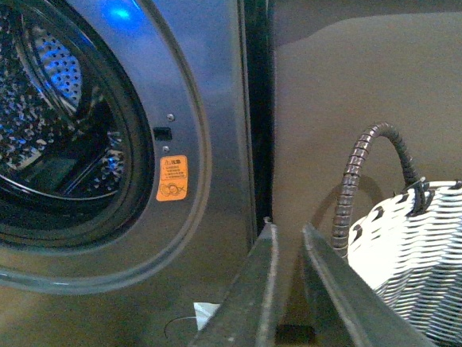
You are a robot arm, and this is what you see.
> Who is nearer to the camera, the dark handle at [359, 151] or the orange sticker at [172, 177]?
The dark handle
> What's the orange sticker at [172, 177]'s width?
32 millimeters
> Can you measure the white-and-grey woven basket at [444, 252] to the dark handle at [359, 151]?
225 millimeters
